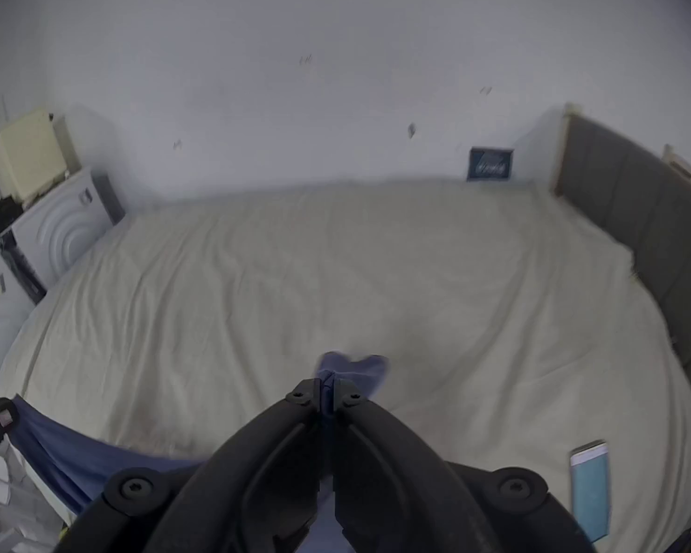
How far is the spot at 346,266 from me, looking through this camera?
57.5 cm
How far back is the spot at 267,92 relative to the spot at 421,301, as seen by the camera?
28.7 cm
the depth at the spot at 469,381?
34.9 cm
